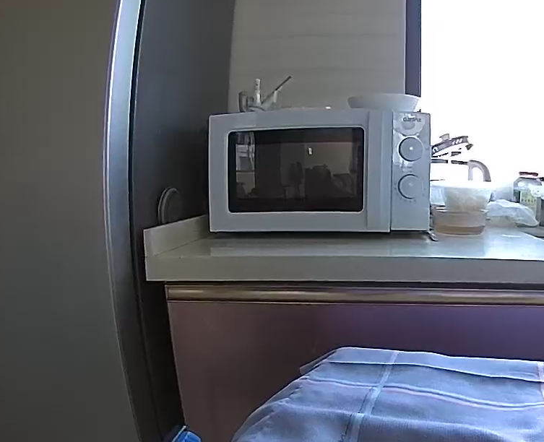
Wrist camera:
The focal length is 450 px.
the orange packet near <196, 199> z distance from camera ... not in this picture
the tall grey refrigerator near <36, 160> observed depth ... 67 centimetres
